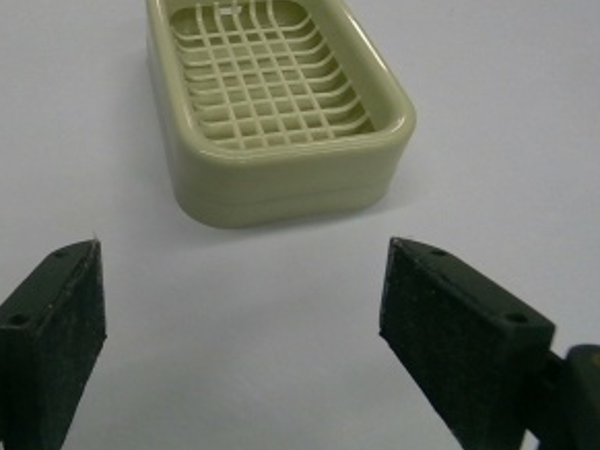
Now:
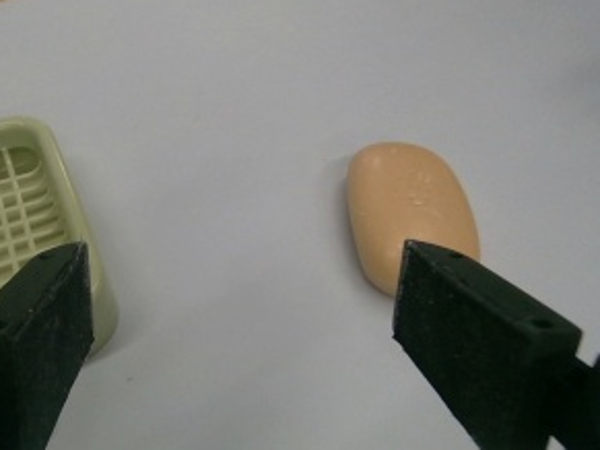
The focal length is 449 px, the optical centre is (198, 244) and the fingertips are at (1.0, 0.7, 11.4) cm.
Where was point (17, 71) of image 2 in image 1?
out of view
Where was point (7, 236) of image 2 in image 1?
[287, 91]
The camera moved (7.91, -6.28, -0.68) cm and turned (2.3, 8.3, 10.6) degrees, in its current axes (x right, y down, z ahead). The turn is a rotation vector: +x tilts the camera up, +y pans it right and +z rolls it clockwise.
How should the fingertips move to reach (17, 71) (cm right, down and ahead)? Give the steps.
Same point in image 1: out of view, so can't triangulate
Estimated depth ≈ 29.6 cm
Right of the camera = (x - centre x) · depth / focal length = (17 - 198) · 29.6 / 449 = -11.9 cm
Down from the camera = (y - centre y) · depth / focal length = (71 - 244) · 29.6 / 449 = -11.4 cm
From the fingertips = (right, down, depth) - fingertips = (-11.9, -11.4, 29.6) - (1.0, 0.7, 11.4) = (-12.9, -12.1, 18.2) cm
Would closing now pinch that exact spot? no
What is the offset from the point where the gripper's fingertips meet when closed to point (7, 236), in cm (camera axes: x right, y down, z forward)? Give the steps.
Same point in image 1: (287, 91)
Lens distortion: small
With the camera's turn undone = (287, 91) rotated by (-2.3, -8.3, -10.6) degrees = (193, 105)
Parallax in x = 193 - 7 = 186 px
Pixels from centre = 193 - 198 = -5 px
Depth = (focal length · move right - pixels from centre · move ahead) / parallax = (449 · 7.91 - (-5) · (-0.68)) / 186 = (3551.59 - 3.4) / 186 = 3548.19 / 186 = 19.1 cm
Right of the camera = (x - centre x) · depth / focal length = (7 - 198) · 19.1 / 449 = -8.1 cm
Down from the camera = (y - centre y) · depth / focal length = (236 - 244) · 19.1 / 449 = -0.3 cm
From the fingertips = (right, down, depth) - fingertips = (-8.1, -0.3, 19.1) - (1.0, 0.7, 11.4) = (-9.1, -1.0, 7.7) cm
Would closing now pinch that exact spot? no
